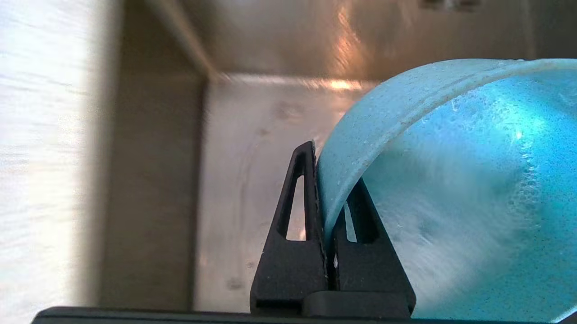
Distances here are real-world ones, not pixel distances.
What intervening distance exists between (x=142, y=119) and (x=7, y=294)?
139 mm

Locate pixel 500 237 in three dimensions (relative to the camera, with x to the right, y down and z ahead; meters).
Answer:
(0.119, 0.041, 0.163)

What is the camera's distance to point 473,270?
0.541 feet

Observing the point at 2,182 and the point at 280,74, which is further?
the point at 280,74

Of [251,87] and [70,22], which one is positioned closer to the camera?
[70,22]

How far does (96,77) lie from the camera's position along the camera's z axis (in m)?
0.181

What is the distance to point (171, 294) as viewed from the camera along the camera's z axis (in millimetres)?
297

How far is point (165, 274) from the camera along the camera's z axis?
28.0 cm

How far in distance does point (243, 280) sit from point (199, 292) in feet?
0.190

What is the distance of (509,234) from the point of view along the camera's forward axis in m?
0.162

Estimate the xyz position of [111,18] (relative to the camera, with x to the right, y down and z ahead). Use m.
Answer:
(-0.120, -0.099, 0.195)

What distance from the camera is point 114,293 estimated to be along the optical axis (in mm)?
200

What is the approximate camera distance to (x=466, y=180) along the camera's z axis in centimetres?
16.7

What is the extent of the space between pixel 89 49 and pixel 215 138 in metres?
0.230

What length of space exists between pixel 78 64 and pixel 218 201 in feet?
0.825

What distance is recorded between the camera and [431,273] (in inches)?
6.67

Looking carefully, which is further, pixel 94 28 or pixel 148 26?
pixel 148 26
